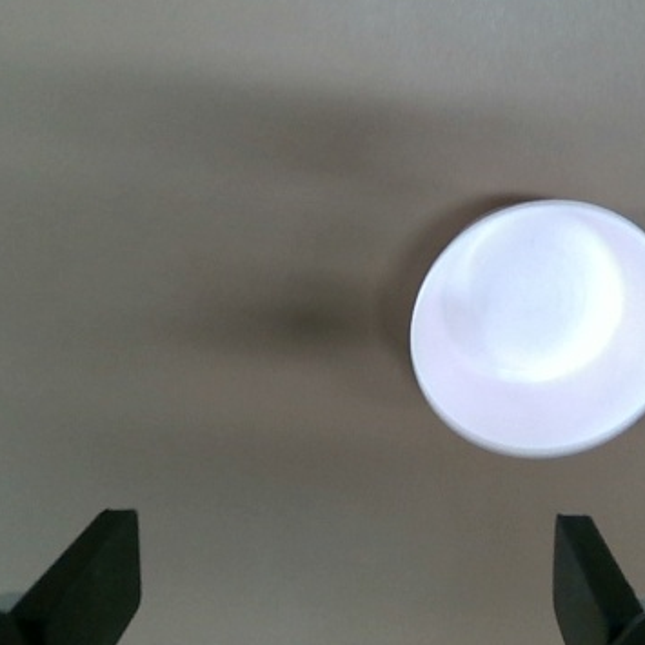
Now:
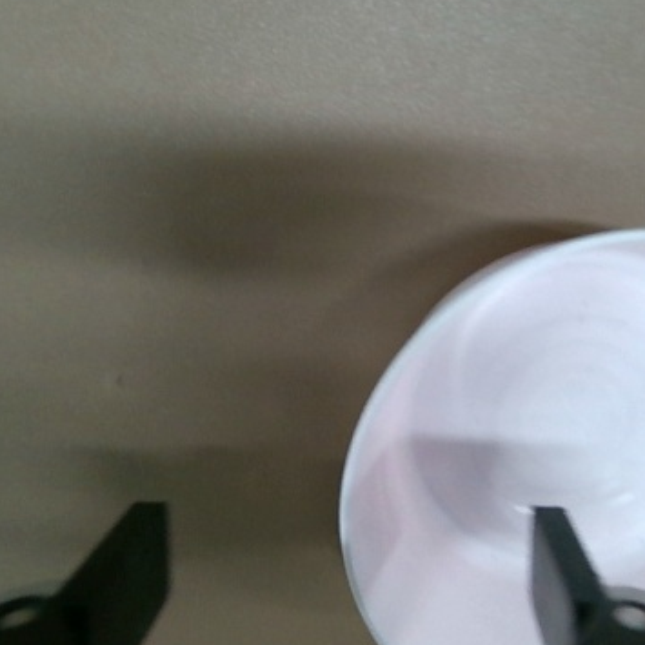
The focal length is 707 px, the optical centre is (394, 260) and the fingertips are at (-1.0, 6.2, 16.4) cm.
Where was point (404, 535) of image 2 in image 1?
[438, 350]
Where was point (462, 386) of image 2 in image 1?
[470, 277]
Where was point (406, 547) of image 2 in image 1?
[439, 357]
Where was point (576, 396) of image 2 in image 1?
[530, 286]
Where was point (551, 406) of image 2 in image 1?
[518, 285]
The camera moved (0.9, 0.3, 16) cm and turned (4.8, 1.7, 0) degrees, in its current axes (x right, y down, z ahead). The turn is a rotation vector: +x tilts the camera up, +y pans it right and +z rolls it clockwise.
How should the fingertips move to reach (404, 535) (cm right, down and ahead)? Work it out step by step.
Same point in image 1: (438, 350)
Lens distortion: small
With the camera's turn undone = (438, 350) rotated by (-4.8, -1.7, 0) degrees = (417, 411)
Shift in y = 411 - 535 = -124 px
Pixels from centre = 411 - 260 = 151 px
Depth = (focal length · move down - pixels from centre · move ahead) / shift = (707 · 0.3 - 151 · 16) / (-124) = (212.1 - 2416) / (-124) = -2203.9 / (-124) = 17.8 cm
Right of the camera = (x - centre x) · depth / focal length = (404 - 394) · 17.8 / 707 = 0.3 cm
Down from the camera = (y - centre y) · depth / focal length = (535 - 260) · 17.8 / 707 = 6.9 cm
Offset = (right, down, depth) - fingertips = (0.3, 6.9, 17.8) - (-1.0, 6.2, 16.4) = (1.3, 0.7, 1.4) cm
Between the fingers? maybe
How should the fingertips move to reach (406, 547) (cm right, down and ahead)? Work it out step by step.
Same point in image 1: (439, 357)
Lens distortion: small
With the camera's turn undone = (439, 357) rotated by (-4.8, -1.7, 0) degrees = (418, 418)
Shift in y = 418 - 547 = -129 px
Pixels from centre = 418 - 260 = 158 px
Depth = (focal length · move down - pixels from centre · move ahead) / shift = (707 · 0.3 - 158 · 16) / (-129) = (212.1 - 2528) / (-129) = -2315.9 / (-129) = 18.0 cm
Right of the camera = (x - centre x) · depth / focal length = (406 - 394) · 18.0 / 707 = 0.3 cm
Down from the camera = (y - centre y) · depth / focal length = (547 - 260) · 18.0 / 707 = 7.3 cm
Offset = (right, down, depth) - fingertips = (0.3, 7.3, 18.0) - (-1.0, 6.2, 16.4) = (1.3, 1.1, 1.6) cm
Between the fingers? maybe
